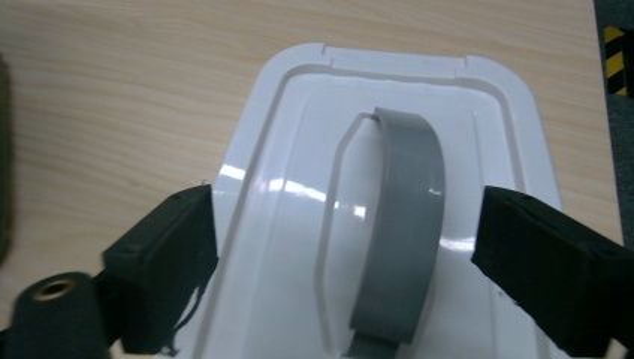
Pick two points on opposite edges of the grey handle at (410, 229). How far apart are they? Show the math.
True span ≈ 2.4 cm
Edges: (374, 225), (439, 233)
Apparent span = √((439 - 374)² + (233 - 225)²) = 65 px
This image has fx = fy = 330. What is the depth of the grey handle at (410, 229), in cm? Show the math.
Distance = focal length · true span / apparent span = 330 · 2.4 / 65 = 12.2 cm
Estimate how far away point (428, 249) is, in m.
0.116
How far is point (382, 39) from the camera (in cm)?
23.8
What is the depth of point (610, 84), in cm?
104.4
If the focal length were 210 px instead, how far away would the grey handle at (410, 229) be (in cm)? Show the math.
Distance = focal length · true span / apparent span = 210 · 2.4 / 65 = 7.8 cm
